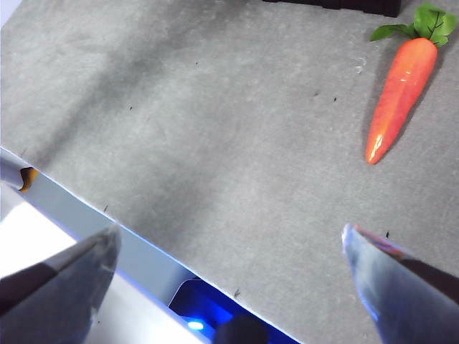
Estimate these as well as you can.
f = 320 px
Along the camera's viewing axis, the carrot at (401,89) is 0.329 m out.
Measured sideways from the fingers, the position of the carrot at (401,89) is 0.169 m right.
In the eye-in-hand camera, the up/down gap between the gripper's aim and the carrot at (401,89) is 0.031 m up.
